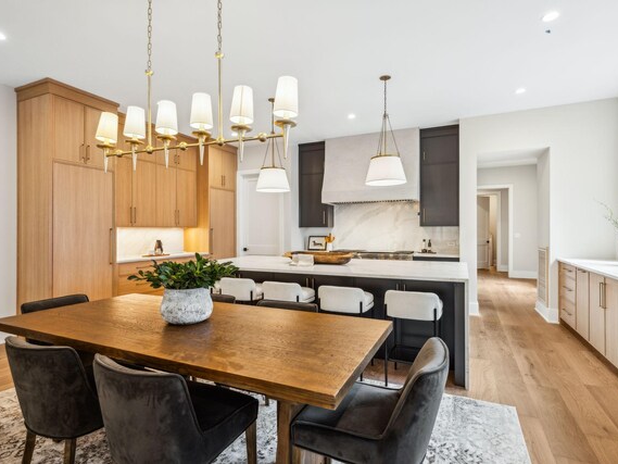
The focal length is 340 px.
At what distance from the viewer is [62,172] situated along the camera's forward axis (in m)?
3.63

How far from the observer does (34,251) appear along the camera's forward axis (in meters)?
3.58

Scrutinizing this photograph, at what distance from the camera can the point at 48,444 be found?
191 cm

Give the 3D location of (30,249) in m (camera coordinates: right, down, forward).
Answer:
(-3.00, 0.19, 3.60)

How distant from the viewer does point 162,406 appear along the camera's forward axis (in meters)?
1.08

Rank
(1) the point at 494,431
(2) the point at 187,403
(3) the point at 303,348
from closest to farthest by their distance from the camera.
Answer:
(2) the point at 187,403
(3) the point at 303,348
(1) the point at 494,431

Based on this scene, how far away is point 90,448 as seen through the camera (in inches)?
74.5

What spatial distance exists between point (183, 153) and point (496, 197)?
8136mm

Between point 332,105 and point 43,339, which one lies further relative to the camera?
point 332,105

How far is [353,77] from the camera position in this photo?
3.56 m

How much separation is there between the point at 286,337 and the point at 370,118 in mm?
4031

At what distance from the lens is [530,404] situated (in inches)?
95.7

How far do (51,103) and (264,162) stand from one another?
3247 millimetres

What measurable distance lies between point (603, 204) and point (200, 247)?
5.77 meters

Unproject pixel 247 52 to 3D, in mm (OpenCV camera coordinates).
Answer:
(-554, -1600, 3024)

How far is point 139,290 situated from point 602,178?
6.10 m

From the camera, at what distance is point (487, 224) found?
1025cm

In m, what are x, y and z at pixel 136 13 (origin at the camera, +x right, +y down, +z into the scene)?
(-1.25, -1.59, 2.44)

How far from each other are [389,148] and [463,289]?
322 cm

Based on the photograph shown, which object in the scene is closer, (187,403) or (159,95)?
(187,403)

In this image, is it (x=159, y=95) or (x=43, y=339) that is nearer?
(x=43, y=339)

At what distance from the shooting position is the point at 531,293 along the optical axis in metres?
6.34

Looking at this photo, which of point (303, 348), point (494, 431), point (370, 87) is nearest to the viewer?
point (303, 348)
